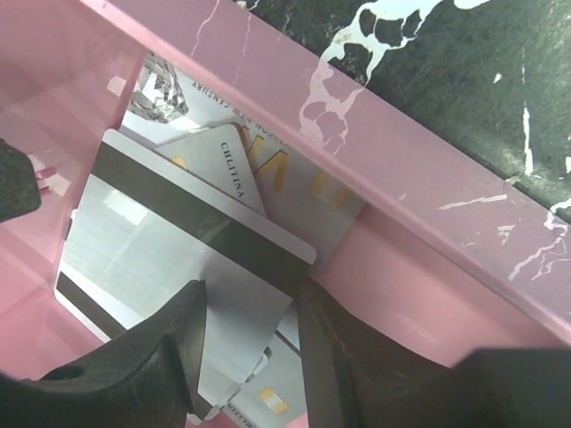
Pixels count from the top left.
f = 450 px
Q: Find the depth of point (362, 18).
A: Approximately 0.126 metres
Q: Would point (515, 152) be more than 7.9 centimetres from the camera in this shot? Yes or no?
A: Yes
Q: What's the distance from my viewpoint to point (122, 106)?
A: Approximately 0.152 metres
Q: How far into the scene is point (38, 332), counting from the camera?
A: Approximately 0.172 metres
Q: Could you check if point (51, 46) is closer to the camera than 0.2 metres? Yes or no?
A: Yes
